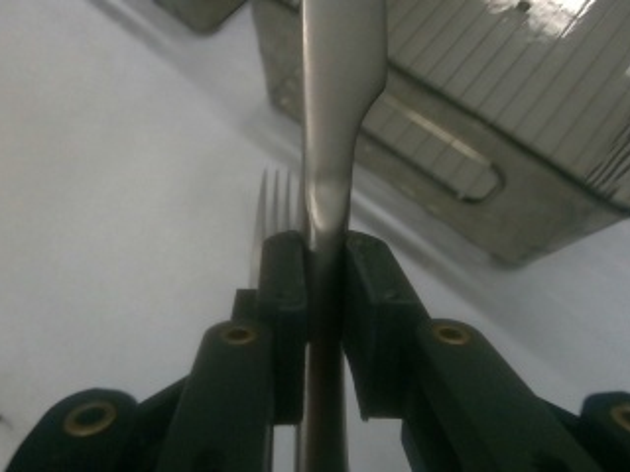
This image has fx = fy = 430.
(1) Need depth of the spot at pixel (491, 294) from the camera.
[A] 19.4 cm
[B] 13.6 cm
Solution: A
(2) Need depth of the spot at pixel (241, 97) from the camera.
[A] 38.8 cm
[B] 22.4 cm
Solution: B
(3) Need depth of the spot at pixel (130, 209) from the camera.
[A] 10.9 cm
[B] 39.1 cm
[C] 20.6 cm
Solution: C
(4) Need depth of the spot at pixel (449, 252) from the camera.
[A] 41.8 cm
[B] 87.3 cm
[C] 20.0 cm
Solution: C
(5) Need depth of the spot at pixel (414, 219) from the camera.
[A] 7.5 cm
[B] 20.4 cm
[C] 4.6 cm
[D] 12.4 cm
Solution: B
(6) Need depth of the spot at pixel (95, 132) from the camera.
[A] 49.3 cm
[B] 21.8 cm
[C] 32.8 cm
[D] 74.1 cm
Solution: B
